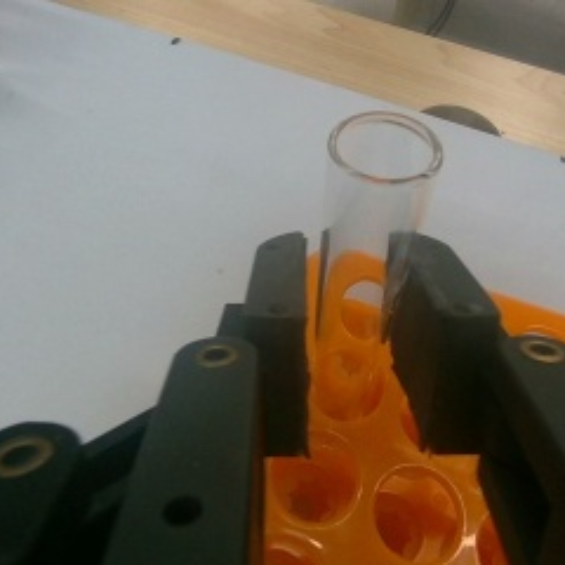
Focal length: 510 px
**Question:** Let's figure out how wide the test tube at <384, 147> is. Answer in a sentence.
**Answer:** A grasp on the test tube at <384, 147> requires a jaw opening of about 1.3 cm.

